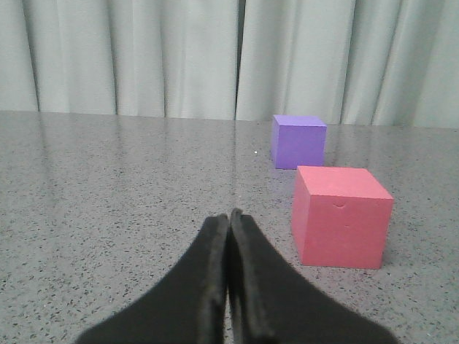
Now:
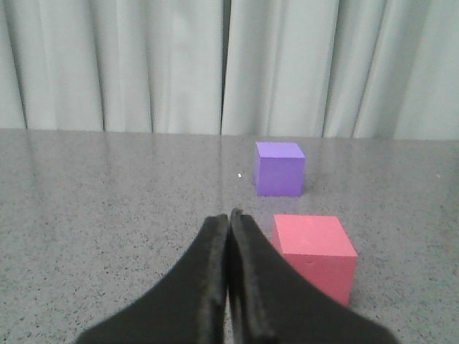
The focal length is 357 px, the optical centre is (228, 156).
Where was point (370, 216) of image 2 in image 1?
[397, 188]
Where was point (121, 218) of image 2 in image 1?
[133, 183]
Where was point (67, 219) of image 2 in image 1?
[77, 182]
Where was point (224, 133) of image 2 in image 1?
[238, 117]
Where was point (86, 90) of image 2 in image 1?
[100, 71]
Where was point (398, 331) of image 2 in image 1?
[440, 287]
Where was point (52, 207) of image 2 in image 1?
[61, 172]
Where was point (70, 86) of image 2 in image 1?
[84, 67]
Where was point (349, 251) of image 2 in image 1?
[384, 195]
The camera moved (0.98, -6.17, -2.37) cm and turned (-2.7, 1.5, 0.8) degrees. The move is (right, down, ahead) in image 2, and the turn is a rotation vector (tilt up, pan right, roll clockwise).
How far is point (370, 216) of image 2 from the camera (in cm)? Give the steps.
Same point in image 1: (397, 188)
Lens distortion: small
Corrected for the turn = (397, 188) rotated by (2.7, -1.5, -0.8) degrees = (386, 169)
Parallax in y = 169 - 216 = -47 px
Pixels from centre = 169 - 156 = 13 px
Depth = (focal length · move down - pixels from centre · move ahead) / parallax = (357 · (-6.17) - 13 · (-2.37)) / (-47) = (-2202.69 - (-30.81)) / (-47) = -2171.88 / (-47) = 46.2 cm
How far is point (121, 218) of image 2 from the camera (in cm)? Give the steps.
Same point in image 1: (133, 183)
Lens distortion: small
Corrected for the turn = (133, 183) rotated by (2.7, -1.5, -0.8) degrees = (123, 168)
Parallax in y = 168 - 218 = -50 px
Pixels from centre = 168 - 156 = 12 px
Depth = (focal length · move down - pixels from centre · move ahead) / parallax = (357 · (-6.17) - 12 · (-2.37)) / (-50) = (-2202.69 - (-28.44)) / (-50) = -2174.25 / (-50) = 43.5 cm
